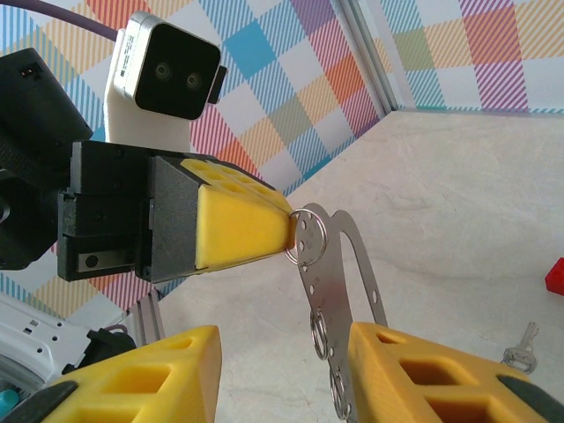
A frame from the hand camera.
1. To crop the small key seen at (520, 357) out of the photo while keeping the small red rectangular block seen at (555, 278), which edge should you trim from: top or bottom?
Bottom
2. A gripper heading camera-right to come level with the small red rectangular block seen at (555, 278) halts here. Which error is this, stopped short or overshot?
Stopped short
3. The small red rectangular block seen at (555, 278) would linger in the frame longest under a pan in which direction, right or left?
Right
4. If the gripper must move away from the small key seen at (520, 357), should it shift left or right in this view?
Left
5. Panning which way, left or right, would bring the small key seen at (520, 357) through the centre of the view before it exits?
Right
